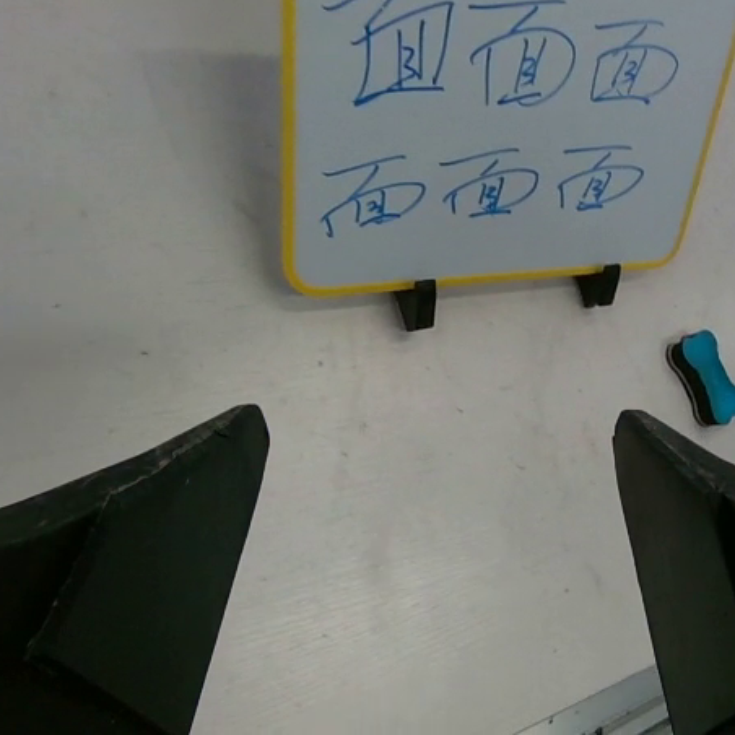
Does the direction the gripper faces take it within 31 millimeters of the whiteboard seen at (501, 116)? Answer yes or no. no
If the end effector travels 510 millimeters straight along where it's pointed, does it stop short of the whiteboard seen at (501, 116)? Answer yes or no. no
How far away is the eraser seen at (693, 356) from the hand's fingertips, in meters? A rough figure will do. Something like 0.38 meters.
